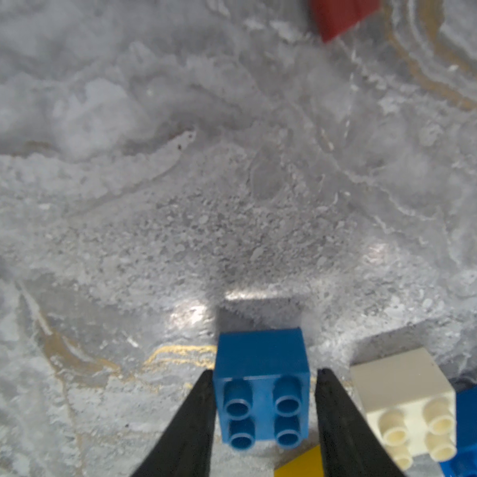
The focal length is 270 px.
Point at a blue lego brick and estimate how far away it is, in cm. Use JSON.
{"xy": [261, 375], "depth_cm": 8.5}
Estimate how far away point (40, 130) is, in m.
0.07
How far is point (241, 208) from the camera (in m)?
0.09
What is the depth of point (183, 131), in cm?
7.6
